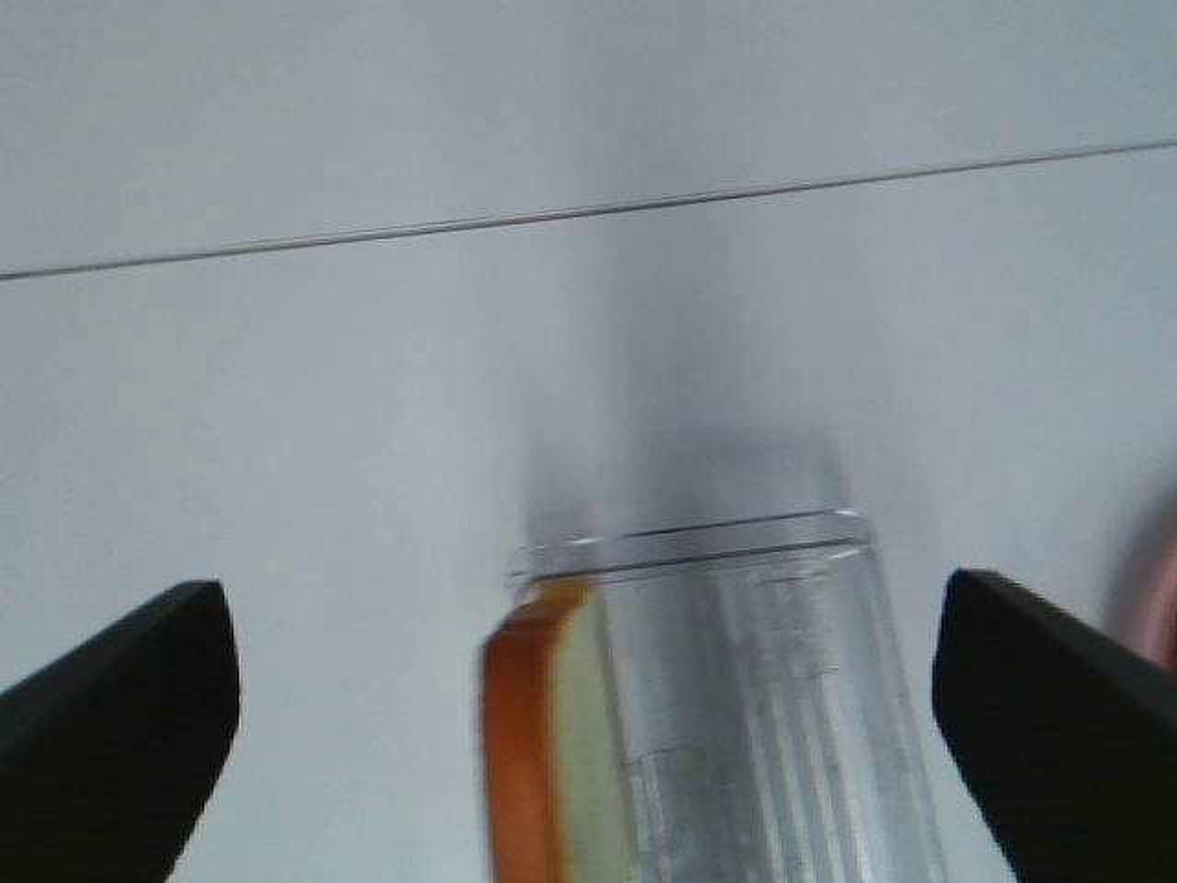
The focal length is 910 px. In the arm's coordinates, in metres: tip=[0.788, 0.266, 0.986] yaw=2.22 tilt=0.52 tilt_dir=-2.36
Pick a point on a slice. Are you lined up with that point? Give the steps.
Slice: pixel (558, 804)
Where the gripper would land: (616, 574)
Error right in the picture ≈ -0.013 m
Error up in the picture ≈ -0.057 m
Picture right, in the arm's axes = (cos(yaw), sin(yaw)) = (cos(2.22), sin(2.22)) = (-0.605, 0.797)
Picture up, in the arm's axes = (-sin(yaw), cos(yaw)) = (-0.797, -0.605)
Move = error right × picture right + error up × picture up = -0.013 × (-0.605, 0.797) + (-0.057) × (-0.797, -0.605) = (0.053, 0.024) m
Goal = tip + move = (0.788, 0.266) + (0.053, 0.024) = (0.841, 0.290) m
Distance to move = √(0.053² + 0.024²) = 0.058 m
Lined up (within 0.02 m)? 0.058 ≥ 0.02, so no
